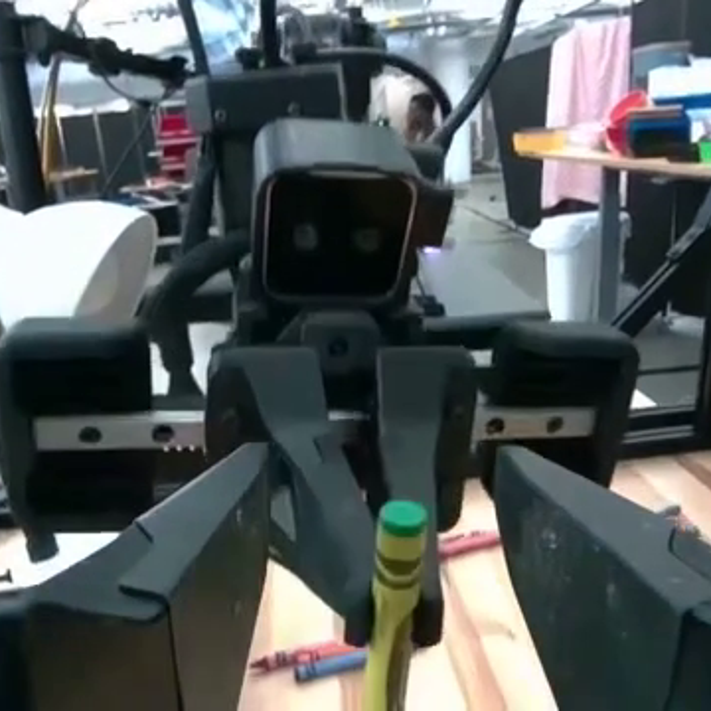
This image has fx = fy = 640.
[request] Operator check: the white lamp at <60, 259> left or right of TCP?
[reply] From what I can see, left.
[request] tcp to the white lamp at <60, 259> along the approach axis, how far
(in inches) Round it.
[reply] 11 in along the approach axis.
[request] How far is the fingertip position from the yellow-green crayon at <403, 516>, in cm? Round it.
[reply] Estimated at 1 cm.
